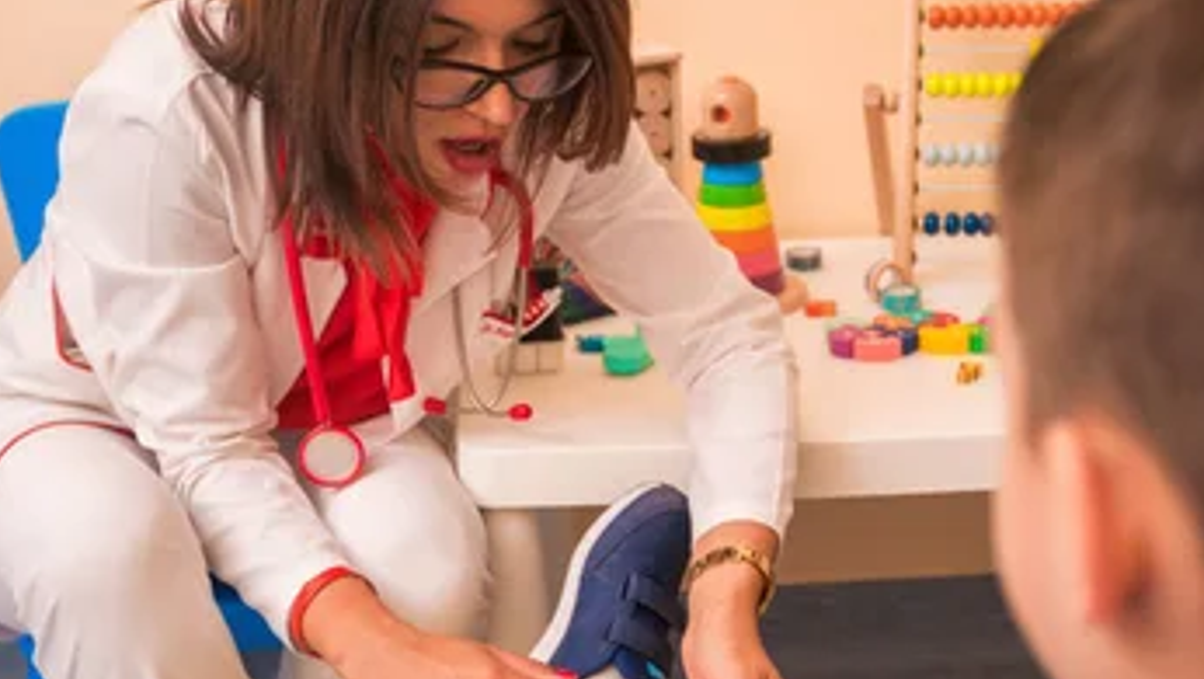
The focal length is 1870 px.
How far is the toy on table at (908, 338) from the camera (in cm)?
169.6
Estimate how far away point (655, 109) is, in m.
1.810
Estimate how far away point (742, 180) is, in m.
1.752
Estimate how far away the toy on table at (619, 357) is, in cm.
169.4
